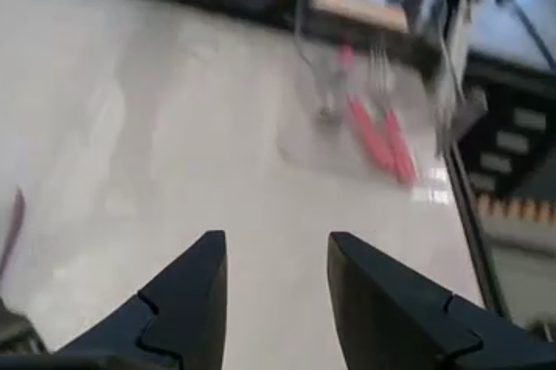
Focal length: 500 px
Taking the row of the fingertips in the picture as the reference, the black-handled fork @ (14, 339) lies below it.
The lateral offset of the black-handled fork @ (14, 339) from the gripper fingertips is 14.5 cm to the left.
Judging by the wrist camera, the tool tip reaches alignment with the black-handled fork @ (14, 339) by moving down.
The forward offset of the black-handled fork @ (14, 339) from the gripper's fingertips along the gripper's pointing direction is 15.7 cm.
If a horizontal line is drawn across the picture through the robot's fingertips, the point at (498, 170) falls above it.
